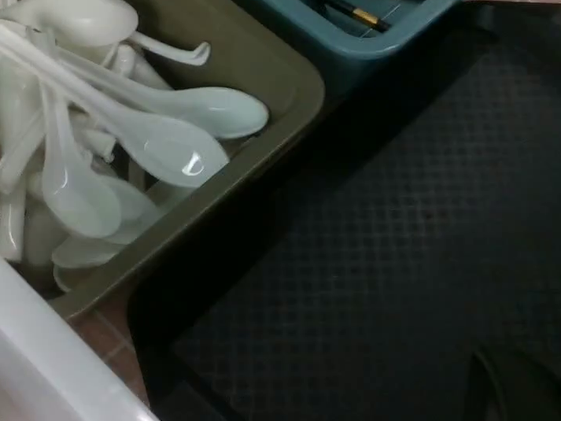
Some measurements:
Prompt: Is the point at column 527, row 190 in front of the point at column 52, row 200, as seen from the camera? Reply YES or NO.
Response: NO

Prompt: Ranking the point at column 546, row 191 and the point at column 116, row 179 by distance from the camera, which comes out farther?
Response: The point at column 546, row 191

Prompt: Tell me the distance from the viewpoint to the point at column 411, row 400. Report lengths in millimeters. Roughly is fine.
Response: Approx. 420mm

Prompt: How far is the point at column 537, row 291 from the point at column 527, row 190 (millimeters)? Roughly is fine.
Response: Approx. 78mm

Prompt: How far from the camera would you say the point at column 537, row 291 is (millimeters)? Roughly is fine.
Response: Approx. 464mm

